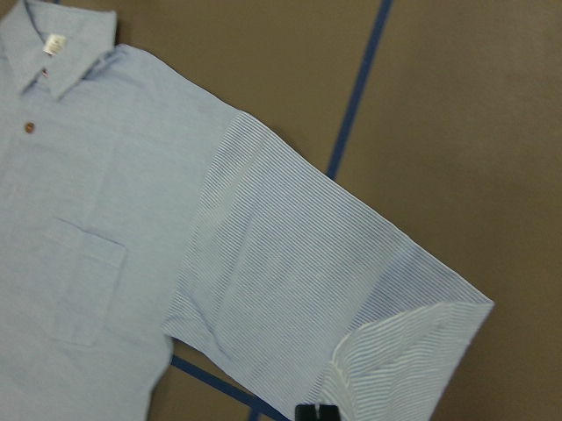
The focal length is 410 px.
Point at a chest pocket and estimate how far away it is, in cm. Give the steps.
Location: (84, 260)
Edge pixels: (59, 339), (88, 232)
Size in pixels = √((88 - 59)² + (339 - 232)²) = 111 px
Actual size ≈ 11.6 cm
Depth = focal length · actual size / size in pixels = 410 · 11.6 / 111 = 42.8 cm
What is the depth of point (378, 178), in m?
0.345
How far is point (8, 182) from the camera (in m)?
0.481
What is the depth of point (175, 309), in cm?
38.7
